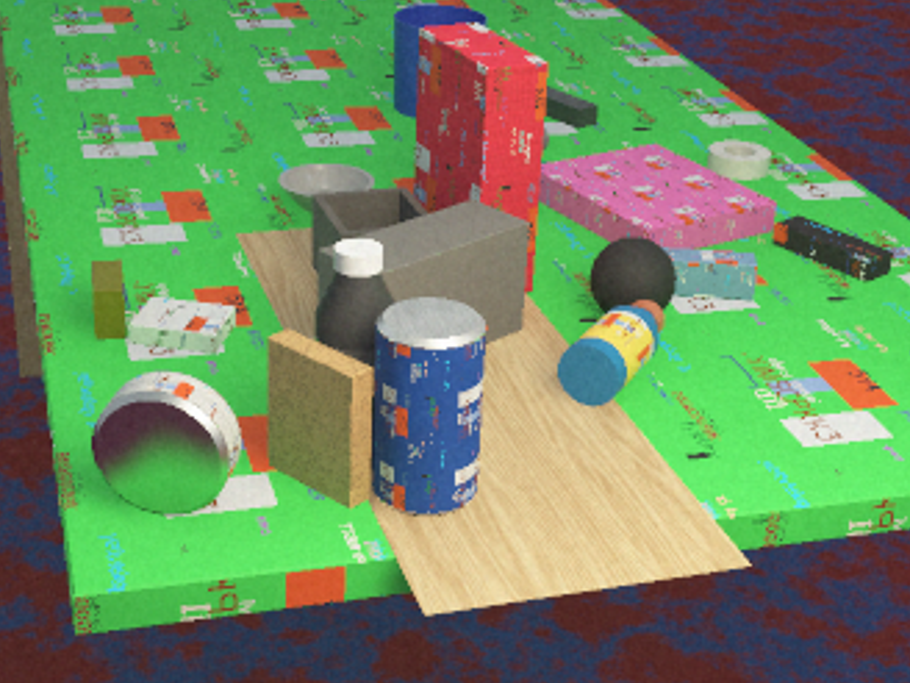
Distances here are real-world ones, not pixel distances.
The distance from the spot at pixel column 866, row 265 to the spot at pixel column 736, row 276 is 12.6 cm.
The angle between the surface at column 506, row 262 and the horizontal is 90 degrees.
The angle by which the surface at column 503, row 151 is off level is 90 degrees.
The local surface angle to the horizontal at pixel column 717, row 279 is 89 degrees.
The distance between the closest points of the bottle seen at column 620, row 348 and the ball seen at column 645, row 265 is 0.9 cm.
